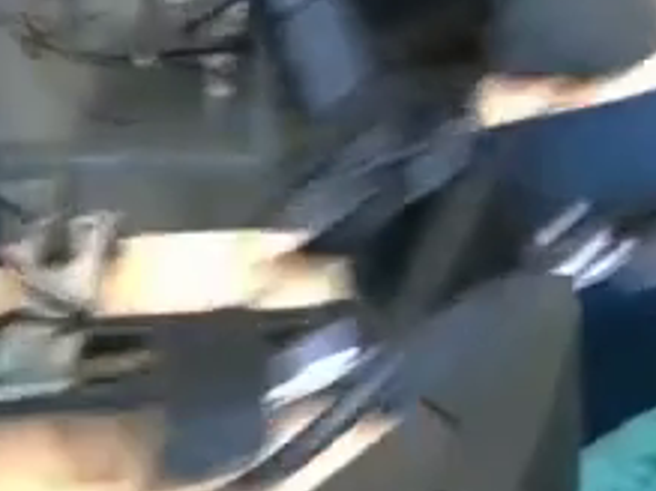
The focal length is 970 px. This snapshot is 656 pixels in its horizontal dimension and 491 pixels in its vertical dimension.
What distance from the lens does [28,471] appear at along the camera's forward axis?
0.64 metres

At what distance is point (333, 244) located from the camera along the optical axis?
0.31 meters

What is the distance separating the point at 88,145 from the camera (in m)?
2.21

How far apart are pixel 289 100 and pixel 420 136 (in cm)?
4.5

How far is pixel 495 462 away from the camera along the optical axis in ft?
0.21

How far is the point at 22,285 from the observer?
70.5 centimetres

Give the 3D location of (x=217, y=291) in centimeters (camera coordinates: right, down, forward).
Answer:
(-7.7, 3.3, 76.0)

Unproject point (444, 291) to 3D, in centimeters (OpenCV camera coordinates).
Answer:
(3.4, 1.3, 28.2)

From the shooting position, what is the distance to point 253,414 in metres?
0.31

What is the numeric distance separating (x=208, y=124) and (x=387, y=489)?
2.26 m

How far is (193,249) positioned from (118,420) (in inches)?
6.84

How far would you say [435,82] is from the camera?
0.28m

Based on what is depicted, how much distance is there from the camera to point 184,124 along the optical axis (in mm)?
2286

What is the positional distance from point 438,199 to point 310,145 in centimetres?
4.3

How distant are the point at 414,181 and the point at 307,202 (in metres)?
0.04

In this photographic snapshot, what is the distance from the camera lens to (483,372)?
7.9 cm

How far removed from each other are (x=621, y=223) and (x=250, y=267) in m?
0.49

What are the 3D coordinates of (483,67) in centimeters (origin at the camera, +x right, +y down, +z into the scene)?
(4.2, -4.9, 26.2)
